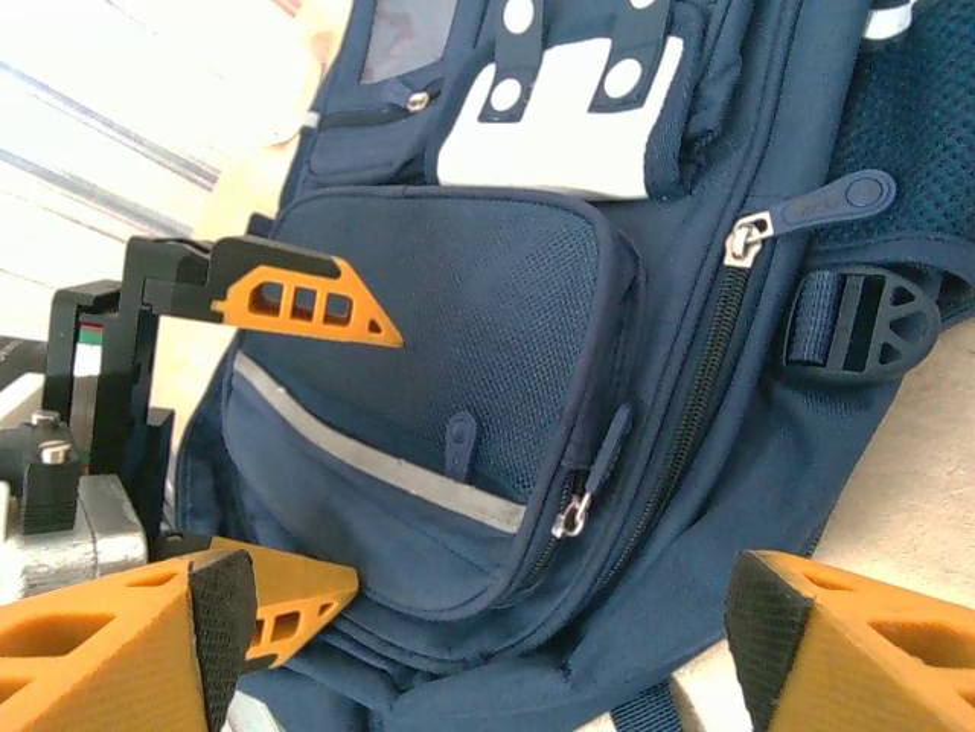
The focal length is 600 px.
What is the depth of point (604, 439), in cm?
17.9
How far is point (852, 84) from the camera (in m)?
0.169
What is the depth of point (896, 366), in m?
0.146
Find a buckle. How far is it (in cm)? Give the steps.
Location: (861, 327)
Edge pixels: (860, 266), (860, 383)
Apparent size = 383 - 266 = 117 px
Actual size ~ 3.2 cm
Distance = focal length * actual size / apparent size = 600 * 3.2 / 117 = 16.4 cm
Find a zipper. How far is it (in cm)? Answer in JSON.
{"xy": [861, 194], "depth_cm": 15.3}
